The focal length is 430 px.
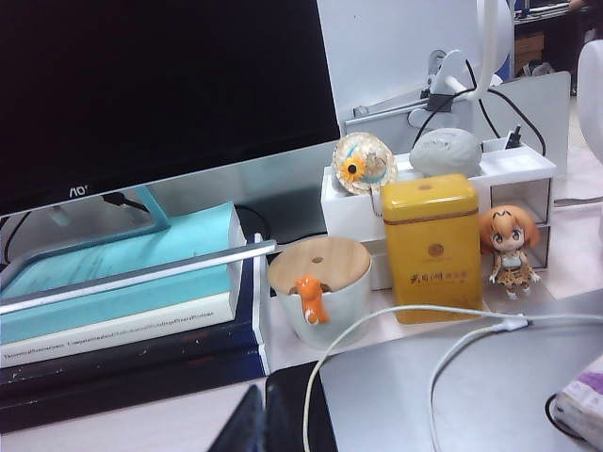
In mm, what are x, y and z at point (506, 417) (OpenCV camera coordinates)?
(140, 136, 302)

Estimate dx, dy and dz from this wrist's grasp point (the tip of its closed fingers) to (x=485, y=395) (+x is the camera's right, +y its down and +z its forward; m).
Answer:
(0.142, 0.091, 0.226)

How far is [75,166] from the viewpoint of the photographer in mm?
430

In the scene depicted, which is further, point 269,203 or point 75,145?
point 269,203

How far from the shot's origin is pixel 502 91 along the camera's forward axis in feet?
1.936

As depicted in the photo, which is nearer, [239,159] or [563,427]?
[563,427]

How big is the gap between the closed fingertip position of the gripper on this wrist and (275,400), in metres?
0.301

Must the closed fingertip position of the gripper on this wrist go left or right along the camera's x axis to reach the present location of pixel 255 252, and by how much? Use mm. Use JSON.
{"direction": "left", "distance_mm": 42}

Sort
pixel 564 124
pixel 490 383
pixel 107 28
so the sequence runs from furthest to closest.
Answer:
pixel 564 124 > pixel 107 28 > pixel 490 383

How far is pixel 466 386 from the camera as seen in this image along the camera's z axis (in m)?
0.333

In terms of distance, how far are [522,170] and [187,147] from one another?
0.336 metres

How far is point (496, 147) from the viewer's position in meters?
0.512

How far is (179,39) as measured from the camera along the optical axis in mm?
402

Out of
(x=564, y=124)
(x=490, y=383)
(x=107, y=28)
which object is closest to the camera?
(x=490, y=383)

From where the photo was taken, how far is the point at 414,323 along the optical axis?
16.83 inches

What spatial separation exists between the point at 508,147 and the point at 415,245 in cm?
21.0

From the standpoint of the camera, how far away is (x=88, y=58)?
397 millimetres

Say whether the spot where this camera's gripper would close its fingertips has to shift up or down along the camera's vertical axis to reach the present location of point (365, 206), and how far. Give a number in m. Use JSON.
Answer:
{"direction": "up", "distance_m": 0.056}

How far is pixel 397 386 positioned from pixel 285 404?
9.6cm

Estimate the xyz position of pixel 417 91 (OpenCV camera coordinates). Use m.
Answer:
(0.173, -0.208, 0.671)

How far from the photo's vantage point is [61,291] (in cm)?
42.7

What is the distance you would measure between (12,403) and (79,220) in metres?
0.244

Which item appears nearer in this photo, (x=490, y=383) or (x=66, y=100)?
(x=490, y=383)

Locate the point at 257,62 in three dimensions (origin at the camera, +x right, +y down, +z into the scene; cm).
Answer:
(-4.8, -15.7, 41.6)

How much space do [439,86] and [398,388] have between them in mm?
397

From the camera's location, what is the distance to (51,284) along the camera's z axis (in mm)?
471

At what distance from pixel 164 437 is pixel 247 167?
0.363 m
